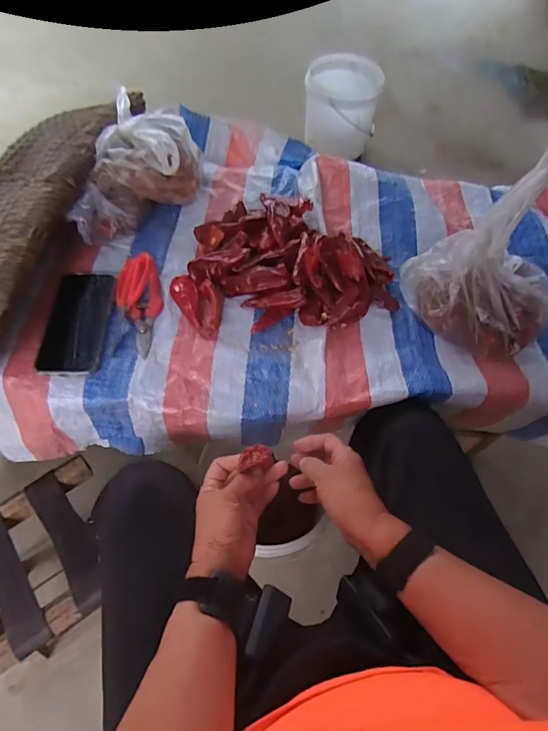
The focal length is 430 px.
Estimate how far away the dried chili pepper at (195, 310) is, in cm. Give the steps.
Edge pixels: (173, 278), (217, 334)
Real span ≈ 9.9 cm
Apparent span = √((217 − 173)² + (334 − 278)²) = 71 px
Depth = focal length × real span / apparent span = 430 × 9.9 / 71 = 60.0 cm
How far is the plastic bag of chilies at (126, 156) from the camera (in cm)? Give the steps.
Edge pixels: (162, 111), (100, 244)
Real span ≈ 22.5 cm
Apparent span = √((162 − 100)² + (244 − 111)²) = 147 px
Depth = focal length × real span / apparent span = 430 × 22.5 / 147 = 65.8 cm
